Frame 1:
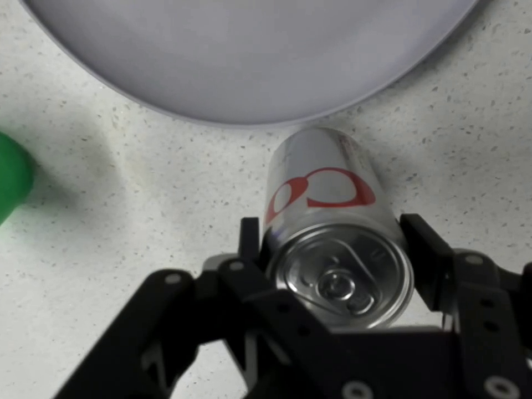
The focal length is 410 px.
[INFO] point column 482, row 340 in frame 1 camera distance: 8.5 centimeters
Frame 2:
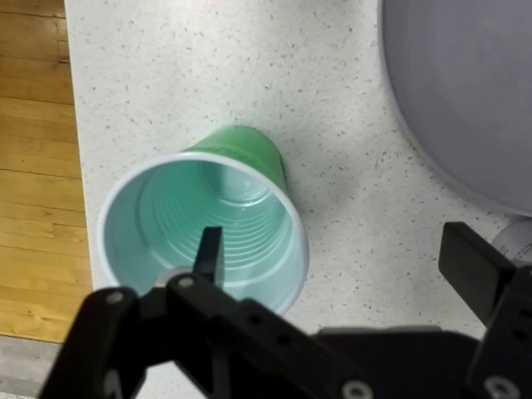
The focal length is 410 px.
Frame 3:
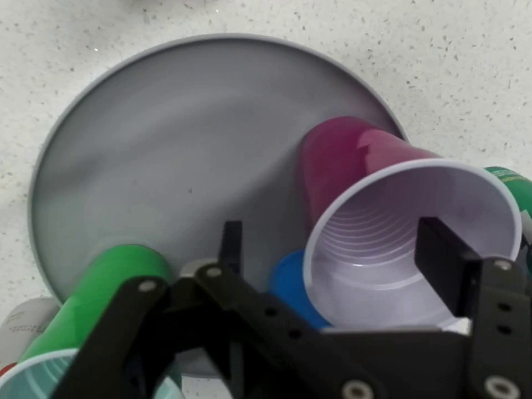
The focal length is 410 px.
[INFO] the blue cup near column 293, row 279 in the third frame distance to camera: 27.5 centimeters
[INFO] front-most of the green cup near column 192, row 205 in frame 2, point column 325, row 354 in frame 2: point column 325, row 354 in frame 2
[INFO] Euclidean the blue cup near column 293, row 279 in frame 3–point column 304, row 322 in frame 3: 18.4 centimeters
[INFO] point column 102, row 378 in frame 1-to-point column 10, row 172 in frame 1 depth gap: 14.6 centimeters
